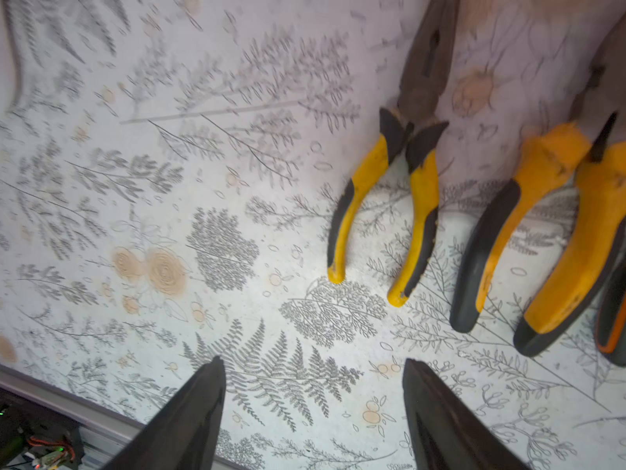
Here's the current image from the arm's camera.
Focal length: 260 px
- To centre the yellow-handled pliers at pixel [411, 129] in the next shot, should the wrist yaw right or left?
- right
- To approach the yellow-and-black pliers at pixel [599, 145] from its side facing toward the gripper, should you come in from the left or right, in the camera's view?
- left
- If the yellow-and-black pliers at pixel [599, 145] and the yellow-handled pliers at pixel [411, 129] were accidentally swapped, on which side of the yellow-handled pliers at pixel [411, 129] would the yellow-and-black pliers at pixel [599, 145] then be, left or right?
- left
